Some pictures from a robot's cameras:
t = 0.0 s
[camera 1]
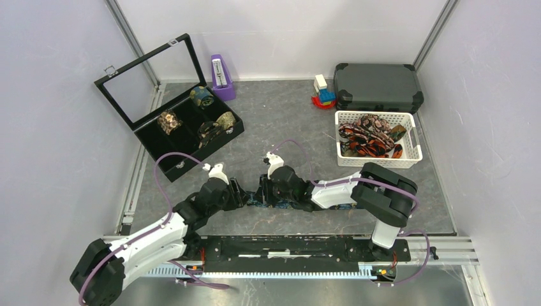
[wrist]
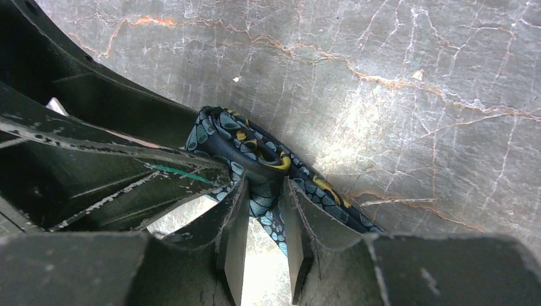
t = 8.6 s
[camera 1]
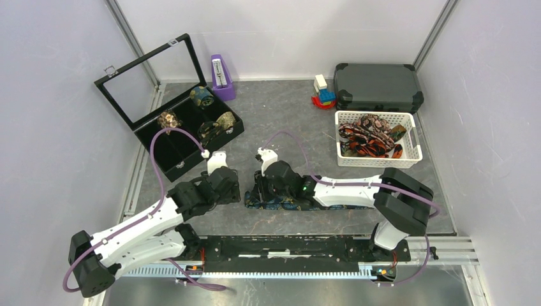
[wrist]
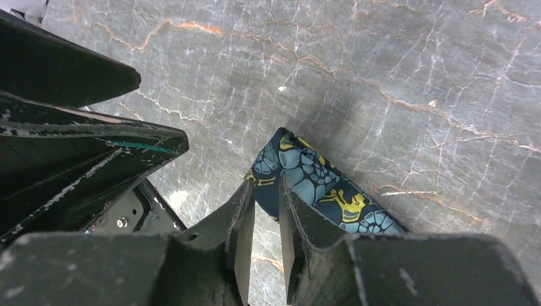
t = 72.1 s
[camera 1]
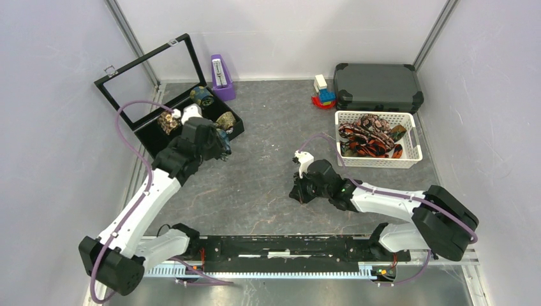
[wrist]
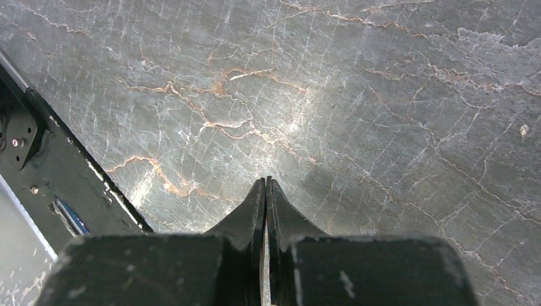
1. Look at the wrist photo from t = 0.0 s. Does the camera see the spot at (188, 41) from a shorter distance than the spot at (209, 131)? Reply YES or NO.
NO
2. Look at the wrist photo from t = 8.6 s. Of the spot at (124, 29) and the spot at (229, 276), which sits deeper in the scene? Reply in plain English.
My answer is the spot at (124, 29).
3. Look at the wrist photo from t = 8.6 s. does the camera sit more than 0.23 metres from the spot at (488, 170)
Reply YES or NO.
NO
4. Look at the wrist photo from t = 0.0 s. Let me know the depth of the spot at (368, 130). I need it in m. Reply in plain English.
Looks like 0.135 metres.
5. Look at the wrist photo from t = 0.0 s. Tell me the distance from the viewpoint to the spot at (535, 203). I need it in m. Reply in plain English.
0.103 metres or so.
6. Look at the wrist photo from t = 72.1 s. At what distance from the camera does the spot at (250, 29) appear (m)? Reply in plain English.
Maybe 0.189 metres.
